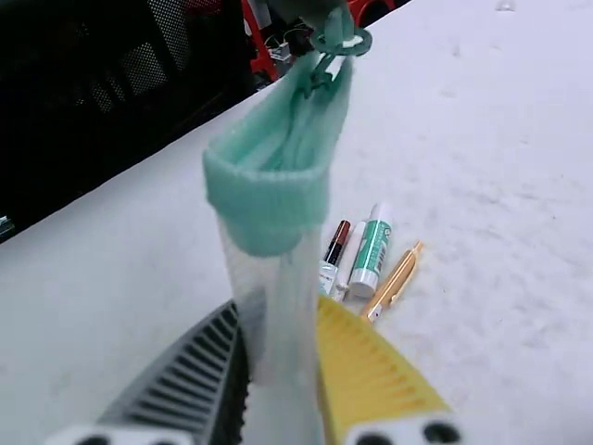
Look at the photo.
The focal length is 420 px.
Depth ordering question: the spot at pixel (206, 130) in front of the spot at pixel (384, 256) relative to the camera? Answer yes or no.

no

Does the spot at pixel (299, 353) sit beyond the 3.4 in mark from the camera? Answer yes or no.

yes

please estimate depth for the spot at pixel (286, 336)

The spot at pixel (286, 336) sits about 4.1 in away.

